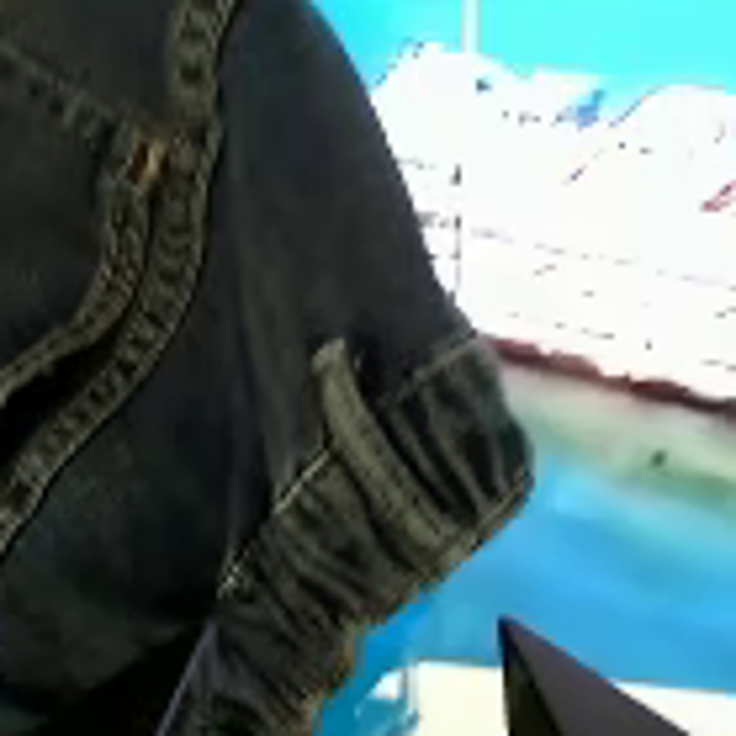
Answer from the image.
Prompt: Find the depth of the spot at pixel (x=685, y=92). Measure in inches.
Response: 9.8 inches

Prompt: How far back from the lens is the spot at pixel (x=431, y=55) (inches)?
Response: 10.4 inches

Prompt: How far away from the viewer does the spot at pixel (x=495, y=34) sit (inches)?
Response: 10.2 inches

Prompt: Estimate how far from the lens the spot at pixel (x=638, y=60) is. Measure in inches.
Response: 9.9 inches

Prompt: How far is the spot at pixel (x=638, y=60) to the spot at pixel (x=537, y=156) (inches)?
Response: 1.0 inches

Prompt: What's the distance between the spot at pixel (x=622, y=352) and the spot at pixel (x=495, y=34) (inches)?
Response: 2.8 inches

